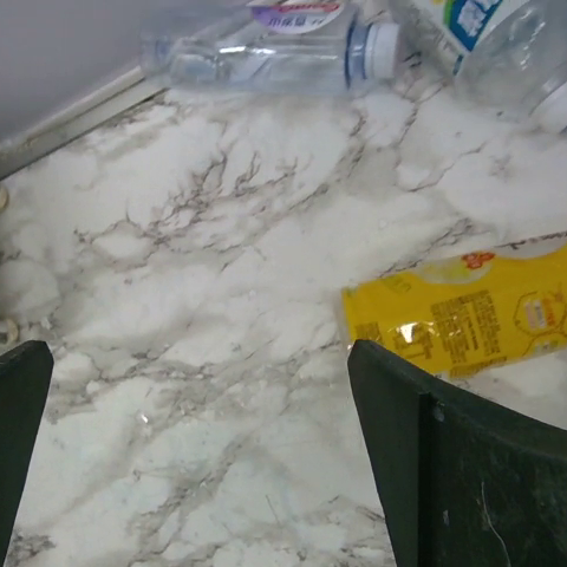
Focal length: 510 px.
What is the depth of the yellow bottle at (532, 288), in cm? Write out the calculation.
Actual span ≈ 6.0 cm
Endpoints: (522, 241), (547, 350)
Apparent span = √((547 − 522)² + (350 − 241)²) = 112 px
Depth = focal length × actual span / apparent span = 510 × 6.0 / 112 = 27.3 cm
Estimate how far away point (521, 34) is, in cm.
26.6
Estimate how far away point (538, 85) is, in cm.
27.4
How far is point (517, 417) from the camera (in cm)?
8.7
